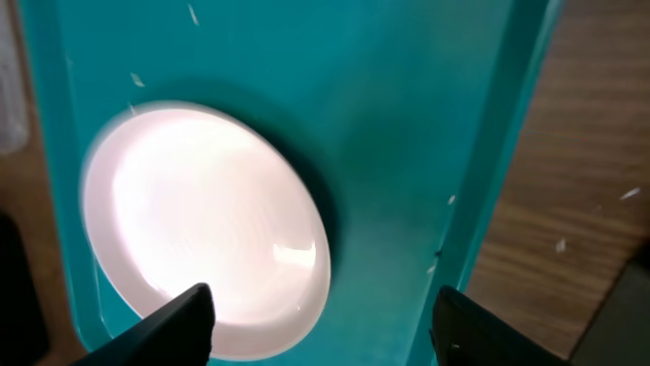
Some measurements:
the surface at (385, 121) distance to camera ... 18.2 cm
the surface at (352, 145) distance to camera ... 19.1 cm
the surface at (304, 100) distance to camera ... 19.0 cm
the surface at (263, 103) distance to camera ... 19.7 cm
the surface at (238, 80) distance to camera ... 19.7 cm
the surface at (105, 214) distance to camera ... 25.1 cm
